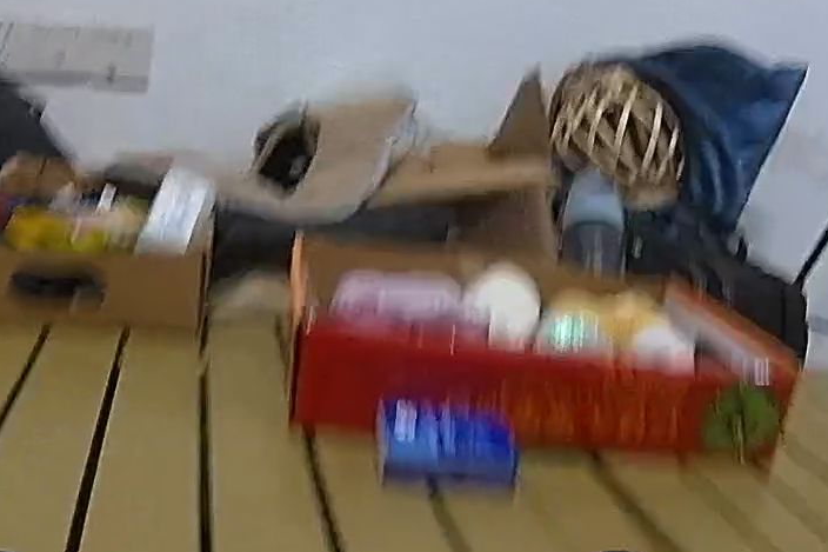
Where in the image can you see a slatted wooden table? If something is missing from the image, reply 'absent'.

column 199, row 494

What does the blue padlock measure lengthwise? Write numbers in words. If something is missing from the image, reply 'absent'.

absent

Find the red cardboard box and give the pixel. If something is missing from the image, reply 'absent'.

column 536, row 396

